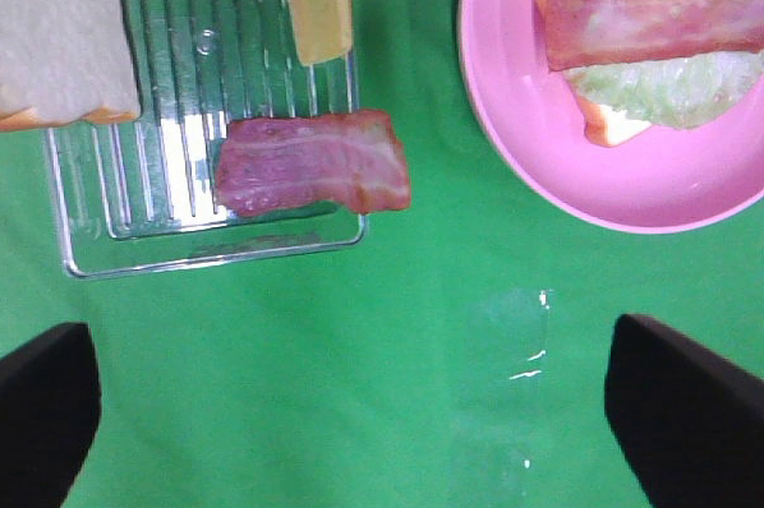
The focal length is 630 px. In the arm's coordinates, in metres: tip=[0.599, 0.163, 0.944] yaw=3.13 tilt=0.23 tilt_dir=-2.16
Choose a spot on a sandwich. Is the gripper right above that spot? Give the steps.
Sandwich: at (680, 91)
Spot straight below the gripper: (296, 193)
Offset right in the picture ≈ 0.189 m
Offset up in the picture ≈ 0.053 m
Picture right, in the arm's axes = (cos(yaw), sin(yaw)) = (cos(3.13), sin(3.13)) = (-1.000, 0.012)
Picture up, in the arm's axes = (-sin(yaw), cos(yaw)) = (-0.012, -1.000)
Move = offset right * picture right + offset up * picture up = 0.189 * (-1.000, 0.012) + 0.053 * (-0.012, -1.000) = (-0.190, -0.051) m
Target = tip + move = (0.599, 0.163) + (-0.190, -0.051) = (0.409, 0.112) m
Distance to move = sqrt((-0.190)^2 + (-0.051)^2) = 0.197 m
Lined up (within 0.02 m)? 0.197 >= 0.02, so no
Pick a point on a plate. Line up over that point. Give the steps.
Plate: at (671, 180)
Spot straight below the gripper: (296, 193)
Offset right in the picture ≈ 0.202 m
Offset up in the picture ≈ 0.006 m
Picture right, in the arm's axes = (cos(yaw), sin(yaw)) = (cos(3.13), sin(3.13)) = (-1.000, 0.012)
Picture up, in the arm's axes = (-sin(yaw), cos(yaw)) = (-0.012, -1.000)
Move = offset right * picture right + offset up * picture up = 0.202 * (-1.000, 0.012) + 0.006 * (-0.012, -1.000) = (-0.202, -0.004) m
Target = tip + move = (0.599, 0.163) + (-0.202, -0.004) = (0.397, 0.159) m
Distance to move = sqrt((-0.202)^2 + (-0.004)^2) = 0.202 m
Lined up before the move (within 0.02 m)? 0.202 >= 0.02, so no
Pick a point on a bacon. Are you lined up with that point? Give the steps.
Bacon: at (666, 12)
Spot straight below the gripper: (296, 193)
Offset right in the picture ≈ 0.176 m
Offset up in the picture ≈ 0.091 m
Picture right, in the arm's axes = (cos(yaw), sin(yaw)) = (cos(3.13), sin(3.13)) = (-1.000, 0.012)
Picture up, in the arm's axes = (-sin(yaw), cos(yaw)) = (-0.012, -1.000)
Move = offset right * picture right + offset up * picture up = 0.176 * (-1.000, 0.012) + 0.091 * (-0.012, -1.000) = (-0.177, -0.089) m
Target = tip + move = (0.599, 0.163) + (-0.177, -0.089) = (0.422, 0.074) m
Distance to move = sqrt((-0.177)^2 + (-0.089)^2) = 0.198 m
Lined up (within 0.02 m)? 0.198 >= 0.02, so no
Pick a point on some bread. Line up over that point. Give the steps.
Bread: at (38, 52)
Spot straight below the gripper: (296, 193)
Offset right in the picture ≈ -0.094 m
Offset up in the picture ≈ 0.062 m
Picture right, in the arm's axes = (cos(yaw), sin(yaw)) = (cos(3.13), sin(3.13)) = (-1.000, 0.012)
Picture up, in the arm's axes = (-sin(yaw), cos(yaw)) = (-0.012, -1.000)
Move = offset right * picture right + offset up * picture up = -0.094 * (-1.000, 0.012) + 0.062 * (-0.012, -1.000) = (0.093, -0.063) m
Target = tip + move = (0.599, 0.163) + (0.093, -0.063) = (0.692, 0.100) m
Distance to move = sqrt(0.093^2 + (-0.063)^2) = 0.112 m
Lined up before the move (within 0.02 m)? 0.112 >= 0.02, so no
